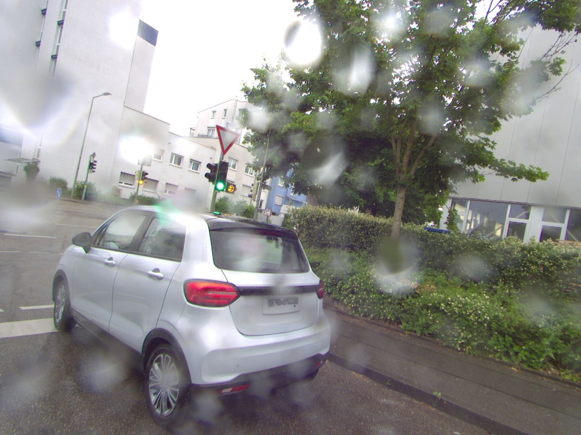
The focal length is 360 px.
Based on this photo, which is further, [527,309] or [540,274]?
[540,274]

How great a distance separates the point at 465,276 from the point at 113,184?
34.6 metres

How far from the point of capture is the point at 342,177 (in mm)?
15108

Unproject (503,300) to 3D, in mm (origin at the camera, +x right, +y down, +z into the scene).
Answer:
(3687, 1378, 6100)

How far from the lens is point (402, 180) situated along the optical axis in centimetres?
807

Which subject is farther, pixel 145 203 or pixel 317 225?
pixel 145 203

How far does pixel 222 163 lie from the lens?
44442mm

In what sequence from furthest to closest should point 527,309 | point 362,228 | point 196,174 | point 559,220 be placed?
point 196,174
point 559,220
point 362,228
point 527,309

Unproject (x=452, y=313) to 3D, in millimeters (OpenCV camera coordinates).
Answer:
(2553, 1463, 5574)

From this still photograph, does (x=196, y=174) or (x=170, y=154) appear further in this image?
(x=196, y=174)

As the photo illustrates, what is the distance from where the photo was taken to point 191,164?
1672 inches

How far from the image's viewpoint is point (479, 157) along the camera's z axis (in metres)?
7.21

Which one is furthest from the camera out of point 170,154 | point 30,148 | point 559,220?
point 170,154

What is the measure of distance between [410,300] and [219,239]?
4.55 metres

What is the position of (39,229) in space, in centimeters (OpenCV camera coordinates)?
(-947, 45, 1364)

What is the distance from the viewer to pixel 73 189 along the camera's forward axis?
2939cm

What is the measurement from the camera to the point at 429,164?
927cm

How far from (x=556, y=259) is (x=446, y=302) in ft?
6.89

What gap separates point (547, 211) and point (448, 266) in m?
9.46

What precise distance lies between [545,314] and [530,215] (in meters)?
11.1

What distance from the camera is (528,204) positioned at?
14.6 meters

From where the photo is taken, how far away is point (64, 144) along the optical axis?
100 ft

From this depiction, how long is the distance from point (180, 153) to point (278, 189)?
17.8 meters
